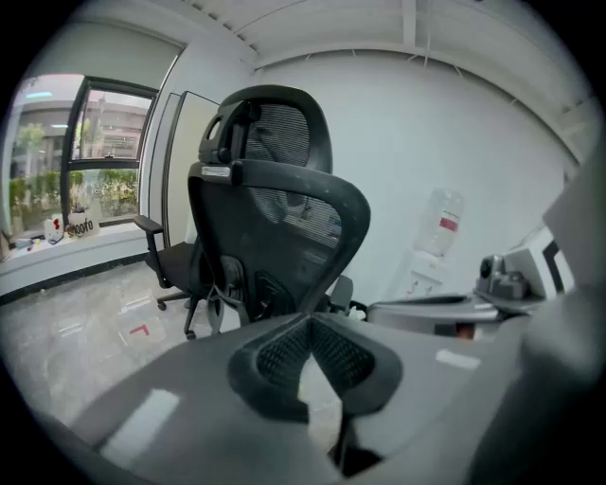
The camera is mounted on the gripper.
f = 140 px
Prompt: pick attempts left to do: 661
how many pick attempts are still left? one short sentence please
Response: there are 661 pick attempts left.

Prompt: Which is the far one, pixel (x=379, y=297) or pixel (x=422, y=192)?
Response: Pixel (x=379, y=297)

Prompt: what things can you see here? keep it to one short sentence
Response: there are black office chairs, a window with plants outside, some small items on the sill, a white wall, a grey table and the dark gripper fingers.

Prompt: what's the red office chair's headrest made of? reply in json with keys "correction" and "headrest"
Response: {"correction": "the office chair is black, not red", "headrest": "it looks like black mesh in a black frame"}

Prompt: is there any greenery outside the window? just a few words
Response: yes, some green plants

